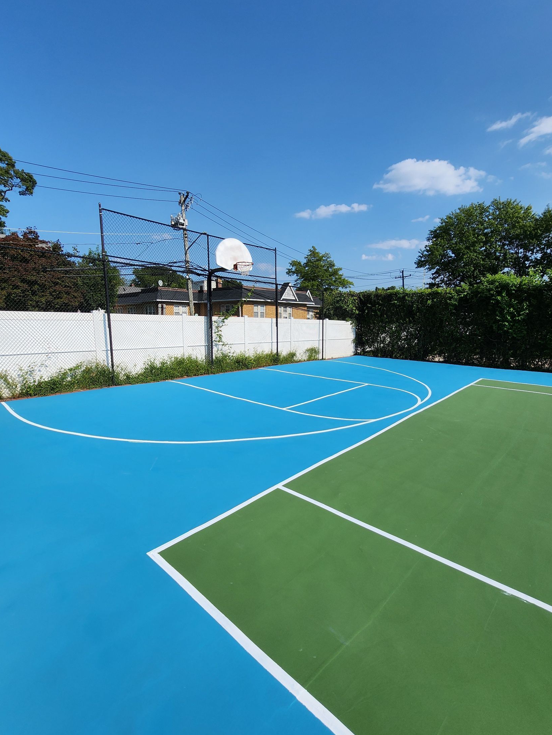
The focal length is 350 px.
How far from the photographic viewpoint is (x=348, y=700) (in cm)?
181

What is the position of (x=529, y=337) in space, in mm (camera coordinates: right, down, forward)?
(10367, -1224, 14343)

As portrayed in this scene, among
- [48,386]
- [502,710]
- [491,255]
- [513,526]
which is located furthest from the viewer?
[491,255]

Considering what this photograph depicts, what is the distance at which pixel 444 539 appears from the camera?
126 inches

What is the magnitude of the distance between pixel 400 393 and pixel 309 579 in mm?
7617

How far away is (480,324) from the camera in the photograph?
1560 centimetres

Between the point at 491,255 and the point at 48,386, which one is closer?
the point at 48,386

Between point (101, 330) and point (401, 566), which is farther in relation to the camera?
point (101, 330)

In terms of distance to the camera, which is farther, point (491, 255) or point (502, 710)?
point (491, 255)

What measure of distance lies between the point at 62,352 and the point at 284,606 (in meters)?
9.48

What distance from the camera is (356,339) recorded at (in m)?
19.3

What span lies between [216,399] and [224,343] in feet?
16.9

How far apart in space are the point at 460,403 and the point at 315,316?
14.5 m

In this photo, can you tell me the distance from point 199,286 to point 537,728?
57.9 feet

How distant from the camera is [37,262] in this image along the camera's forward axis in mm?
15114

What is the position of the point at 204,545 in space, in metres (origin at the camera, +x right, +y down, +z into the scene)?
(-0.64, 1.60, 3.09)

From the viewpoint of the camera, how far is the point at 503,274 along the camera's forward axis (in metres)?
15.0

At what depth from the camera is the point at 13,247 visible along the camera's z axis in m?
8.62

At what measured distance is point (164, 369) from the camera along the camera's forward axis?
11591 millimetres

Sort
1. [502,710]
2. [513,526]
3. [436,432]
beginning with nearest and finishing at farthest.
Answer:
[502,710]
[513,526]
[436,432]

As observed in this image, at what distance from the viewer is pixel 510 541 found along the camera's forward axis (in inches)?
126

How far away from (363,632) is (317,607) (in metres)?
0.34

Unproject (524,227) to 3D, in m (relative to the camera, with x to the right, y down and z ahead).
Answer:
(18.40, -10.36, 26.10)
